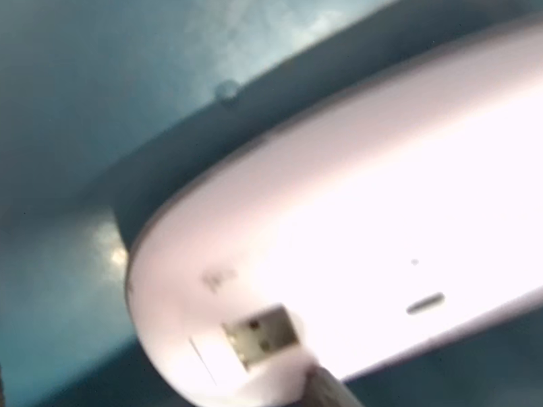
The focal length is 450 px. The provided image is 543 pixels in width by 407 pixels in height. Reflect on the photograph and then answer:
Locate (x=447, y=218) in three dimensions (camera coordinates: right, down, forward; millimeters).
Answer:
(29, 2, 90)

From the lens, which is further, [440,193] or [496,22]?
[496,22]

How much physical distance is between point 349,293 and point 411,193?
0.067 feet

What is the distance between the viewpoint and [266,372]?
0.314 ft

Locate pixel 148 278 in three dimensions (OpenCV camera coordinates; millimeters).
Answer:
(-23, 13, 85)

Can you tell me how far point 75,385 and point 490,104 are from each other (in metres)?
0.109

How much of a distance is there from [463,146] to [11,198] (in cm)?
8.5

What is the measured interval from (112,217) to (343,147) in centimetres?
5.0

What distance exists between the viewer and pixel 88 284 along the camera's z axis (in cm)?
10.3

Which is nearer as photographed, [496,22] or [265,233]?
[265,233]

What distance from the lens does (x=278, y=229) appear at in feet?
0.270

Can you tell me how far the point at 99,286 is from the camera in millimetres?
104

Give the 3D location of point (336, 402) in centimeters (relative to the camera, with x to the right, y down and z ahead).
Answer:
(1.0, 3.3, 9.3)

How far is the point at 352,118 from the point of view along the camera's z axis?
84mm

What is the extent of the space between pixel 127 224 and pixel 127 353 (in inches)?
1.43

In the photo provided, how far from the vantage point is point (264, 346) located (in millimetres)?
93

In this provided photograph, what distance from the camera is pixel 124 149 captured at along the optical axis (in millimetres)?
90

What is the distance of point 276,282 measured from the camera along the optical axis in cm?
8.6

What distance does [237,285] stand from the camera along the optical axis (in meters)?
0.085
